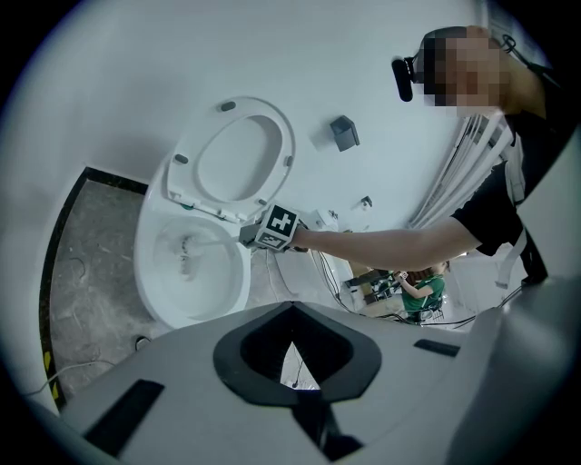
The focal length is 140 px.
Of the spot at pixel <369, 177> and the spot at pixel <278, 179>, which has the smaller depth?
A) the spot at pixel <369, 177> B) the spot at pixel <278, 179>
B
Which has the larger depth value, the spot at pixel <262, 297> or the spot at pixel <241, 242>?
A) the spot at pixel <241, 242> B) the spot at pixel <262, 297>
B
distance camera the spot at pixel <185, 196>
A) 38.5 centimetres B) 24.9 centimetres
A
Looking at this photo, what's the depth of the spot at pixel <381, 204>?
A) 92.4 centimetres B) 129.5 centimetres C) 65.9 centimetres D) 181.6 centimetres
D
